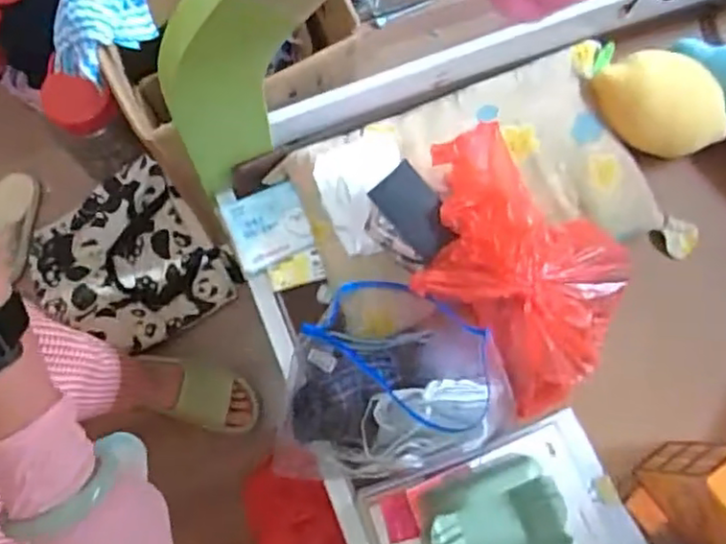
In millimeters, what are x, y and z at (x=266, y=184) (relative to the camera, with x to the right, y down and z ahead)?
(-130, -117, 856)

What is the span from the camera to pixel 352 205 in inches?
31.20

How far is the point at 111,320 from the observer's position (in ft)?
3.83

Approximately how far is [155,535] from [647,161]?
0.82 m

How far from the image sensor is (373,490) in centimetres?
78.2

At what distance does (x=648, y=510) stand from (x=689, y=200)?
1.398 feet

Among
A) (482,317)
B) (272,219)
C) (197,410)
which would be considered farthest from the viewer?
(197,410)

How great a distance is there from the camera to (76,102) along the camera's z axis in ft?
3.51

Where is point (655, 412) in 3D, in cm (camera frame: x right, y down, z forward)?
(38.2, 18.3, 87.1)

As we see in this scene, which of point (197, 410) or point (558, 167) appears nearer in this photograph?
point (558, 167)

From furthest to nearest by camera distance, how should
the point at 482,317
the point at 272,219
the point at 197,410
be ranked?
the point at 197,410, the point at 272,219, the point at 482,317

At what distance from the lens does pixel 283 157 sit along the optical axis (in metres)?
0.83

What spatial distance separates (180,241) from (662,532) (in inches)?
36.38

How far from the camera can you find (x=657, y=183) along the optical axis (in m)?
0.93

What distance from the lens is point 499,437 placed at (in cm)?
80.3

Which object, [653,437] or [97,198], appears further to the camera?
[97,198]

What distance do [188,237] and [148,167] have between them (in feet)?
0.51

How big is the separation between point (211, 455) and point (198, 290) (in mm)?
303

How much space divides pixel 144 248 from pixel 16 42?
1.481 ft

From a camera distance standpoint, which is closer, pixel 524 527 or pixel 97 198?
pixel 524 527

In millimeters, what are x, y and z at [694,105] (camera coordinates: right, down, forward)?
(453, -229, 898)

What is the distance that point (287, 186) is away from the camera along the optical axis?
2.821 ft

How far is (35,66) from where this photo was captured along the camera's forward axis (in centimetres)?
119.5
